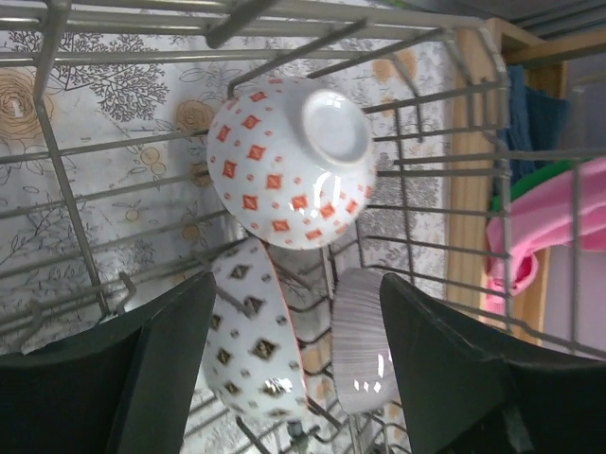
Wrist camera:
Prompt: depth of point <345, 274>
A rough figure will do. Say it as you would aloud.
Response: thirty centimetres

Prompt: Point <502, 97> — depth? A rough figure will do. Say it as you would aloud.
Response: twenty-four centimetres

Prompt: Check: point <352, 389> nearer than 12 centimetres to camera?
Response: no

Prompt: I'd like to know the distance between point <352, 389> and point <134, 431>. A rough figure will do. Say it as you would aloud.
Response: twenty centimetres

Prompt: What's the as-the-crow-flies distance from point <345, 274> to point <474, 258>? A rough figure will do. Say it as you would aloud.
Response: twenty-six centimetres

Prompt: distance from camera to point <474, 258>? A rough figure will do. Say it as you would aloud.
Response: forty-eight centimetres

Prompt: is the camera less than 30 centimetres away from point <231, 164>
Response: yes

